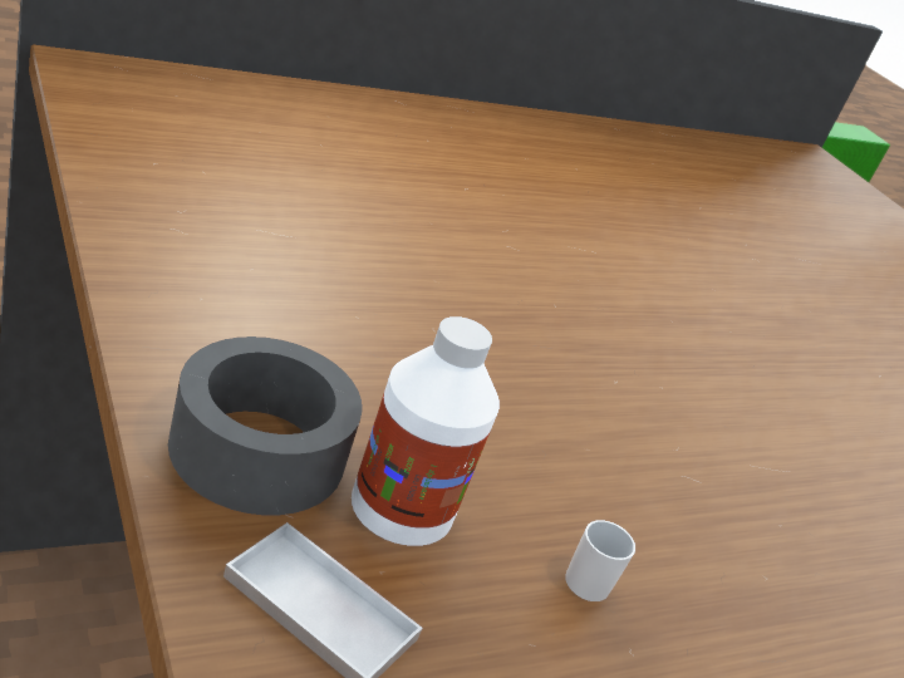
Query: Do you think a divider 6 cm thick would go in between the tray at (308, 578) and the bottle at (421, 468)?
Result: nope
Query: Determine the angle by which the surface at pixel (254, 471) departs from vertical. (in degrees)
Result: 0
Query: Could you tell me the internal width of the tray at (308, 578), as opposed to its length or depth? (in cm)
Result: 4
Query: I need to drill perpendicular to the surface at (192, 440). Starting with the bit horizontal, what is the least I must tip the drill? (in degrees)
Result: 0
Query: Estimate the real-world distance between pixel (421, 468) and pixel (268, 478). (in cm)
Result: 9
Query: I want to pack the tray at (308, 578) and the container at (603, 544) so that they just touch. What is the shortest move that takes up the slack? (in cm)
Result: 11
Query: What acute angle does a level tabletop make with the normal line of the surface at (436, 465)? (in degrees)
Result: 0
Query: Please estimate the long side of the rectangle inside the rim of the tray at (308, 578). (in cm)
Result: 9
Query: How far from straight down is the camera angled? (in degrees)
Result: 58
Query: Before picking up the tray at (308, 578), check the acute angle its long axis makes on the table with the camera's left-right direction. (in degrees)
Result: 35
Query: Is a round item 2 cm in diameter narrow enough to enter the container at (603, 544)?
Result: yep
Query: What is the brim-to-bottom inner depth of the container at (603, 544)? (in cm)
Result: 3
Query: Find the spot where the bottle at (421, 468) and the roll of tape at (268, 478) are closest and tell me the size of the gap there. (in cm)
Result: 1
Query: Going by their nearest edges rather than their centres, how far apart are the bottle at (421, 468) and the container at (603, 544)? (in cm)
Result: 7
